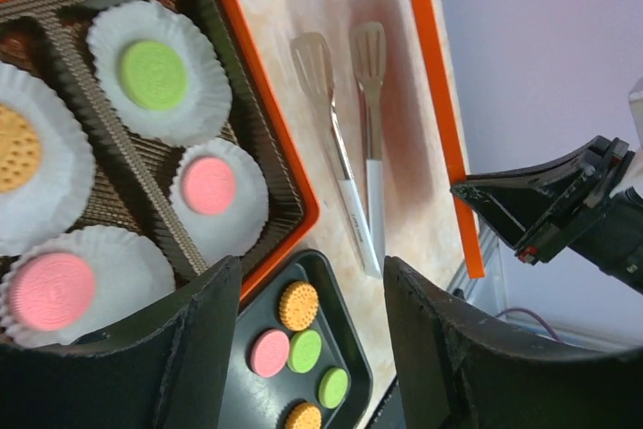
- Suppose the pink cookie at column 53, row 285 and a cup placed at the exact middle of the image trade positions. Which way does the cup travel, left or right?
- Left
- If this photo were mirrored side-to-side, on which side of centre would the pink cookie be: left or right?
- Right
